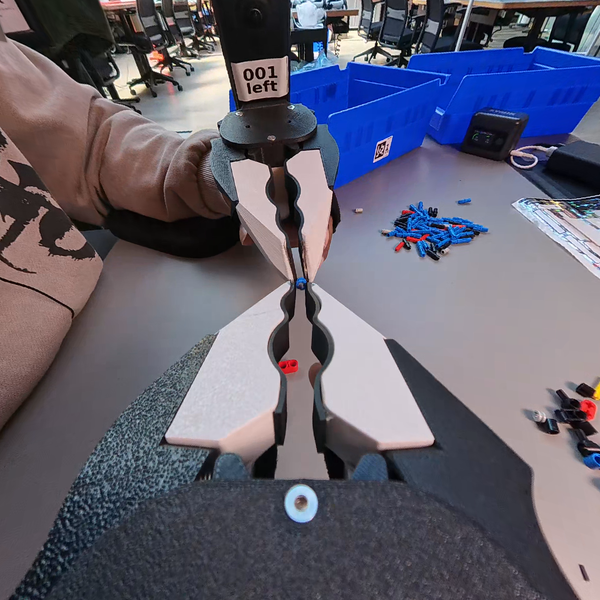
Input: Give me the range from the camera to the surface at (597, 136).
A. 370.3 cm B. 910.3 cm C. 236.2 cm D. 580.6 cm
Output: C
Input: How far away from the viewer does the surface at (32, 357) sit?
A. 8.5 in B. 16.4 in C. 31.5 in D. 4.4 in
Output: A
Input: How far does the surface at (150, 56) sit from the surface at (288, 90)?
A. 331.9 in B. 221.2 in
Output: B
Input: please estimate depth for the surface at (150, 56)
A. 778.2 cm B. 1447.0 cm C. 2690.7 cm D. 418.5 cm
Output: D
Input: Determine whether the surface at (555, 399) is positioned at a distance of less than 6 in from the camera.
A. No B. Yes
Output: A
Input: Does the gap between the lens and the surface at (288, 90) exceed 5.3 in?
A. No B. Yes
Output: B
